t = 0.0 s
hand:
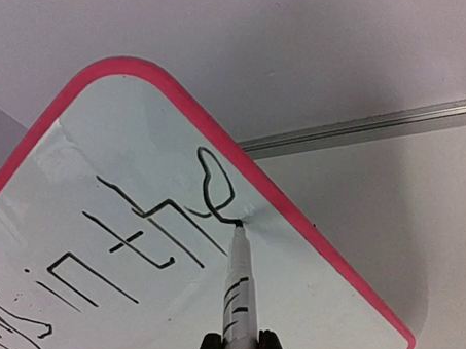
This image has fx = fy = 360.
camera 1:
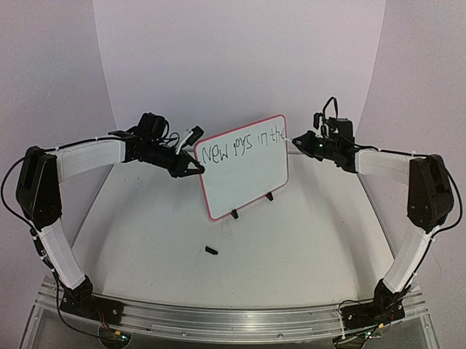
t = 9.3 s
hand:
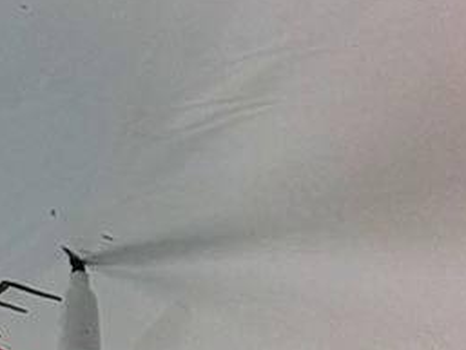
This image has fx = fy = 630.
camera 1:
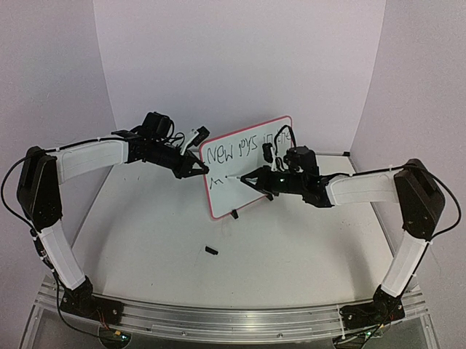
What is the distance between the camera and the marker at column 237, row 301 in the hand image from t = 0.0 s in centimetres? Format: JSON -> {"result_cm": 10.4}
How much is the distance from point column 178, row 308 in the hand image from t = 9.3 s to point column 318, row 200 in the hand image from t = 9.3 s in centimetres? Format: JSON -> {"result_cm": 5.6}
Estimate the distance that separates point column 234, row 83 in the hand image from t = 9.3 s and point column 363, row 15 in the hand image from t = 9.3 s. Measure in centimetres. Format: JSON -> {"result_cm": 2.4}
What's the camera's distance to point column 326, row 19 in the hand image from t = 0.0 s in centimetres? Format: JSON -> {"result_cm": 31.7}
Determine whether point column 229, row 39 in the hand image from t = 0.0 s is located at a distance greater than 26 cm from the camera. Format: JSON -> {"result": true}
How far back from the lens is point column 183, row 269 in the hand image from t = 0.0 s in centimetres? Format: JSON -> {"result_cm": 15.7}
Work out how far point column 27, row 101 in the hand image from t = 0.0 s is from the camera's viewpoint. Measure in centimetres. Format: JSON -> {"result_cm": 63.5}
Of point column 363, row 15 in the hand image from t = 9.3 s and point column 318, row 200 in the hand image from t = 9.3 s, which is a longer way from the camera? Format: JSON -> {"result": "point column 318, row 200 in the hand image from t = 9.3 s"}
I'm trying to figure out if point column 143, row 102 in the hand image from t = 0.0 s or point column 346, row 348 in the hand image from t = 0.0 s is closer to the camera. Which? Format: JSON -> {"result": "point column 143, row 102 in the hand image from t = 0.0 s"}
